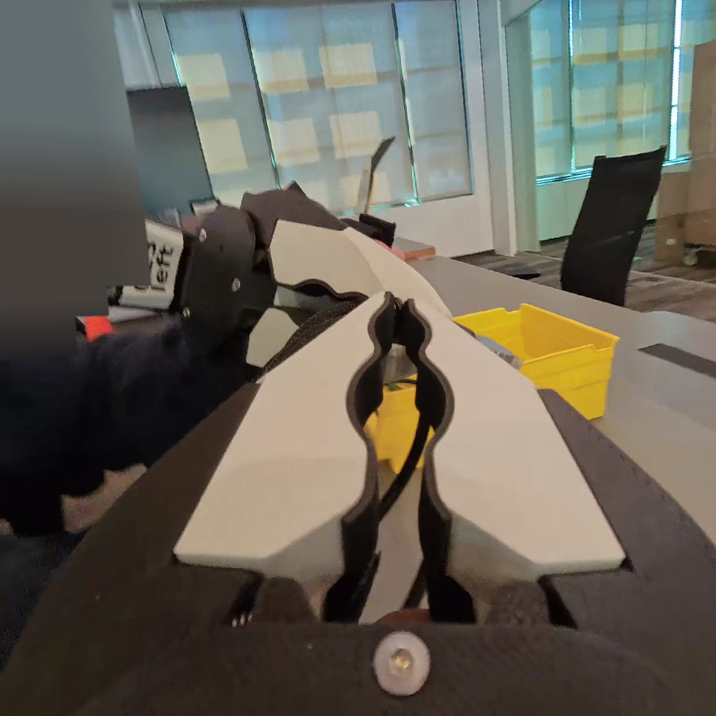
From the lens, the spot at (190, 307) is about 0.243 m away.
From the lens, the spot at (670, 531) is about 0.065 m away.
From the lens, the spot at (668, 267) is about 3.718 m away.
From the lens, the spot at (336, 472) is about 0.077 m away.
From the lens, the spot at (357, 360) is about 0.102 m away.
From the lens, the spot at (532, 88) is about 4.752 m away.
